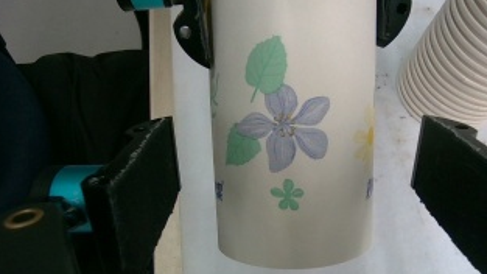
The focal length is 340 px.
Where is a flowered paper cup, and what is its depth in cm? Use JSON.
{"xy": [290, 16], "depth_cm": 8.2}
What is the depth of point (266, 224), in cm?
9.3
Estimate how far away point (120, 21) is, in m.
1.01
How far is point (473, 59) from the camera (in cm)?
17.8
